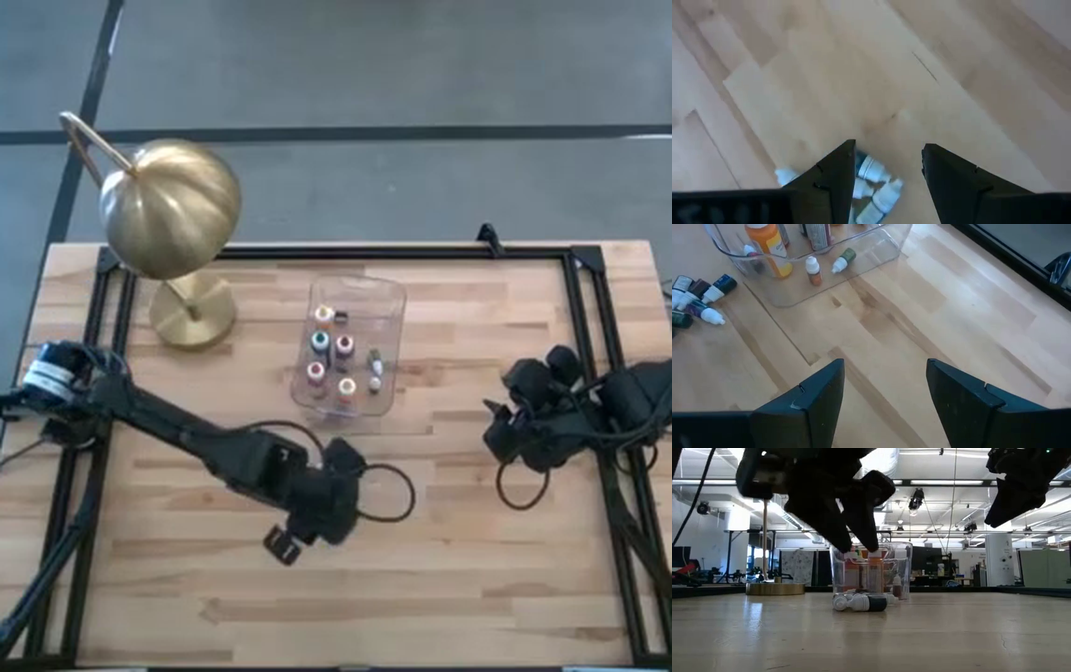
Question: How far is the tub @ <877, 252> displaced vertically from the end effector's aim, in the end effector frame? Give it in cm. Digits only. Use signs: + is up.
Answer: 6.7

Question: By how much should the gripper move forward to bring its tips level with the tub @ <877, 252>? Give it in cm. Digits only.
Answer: 26.9

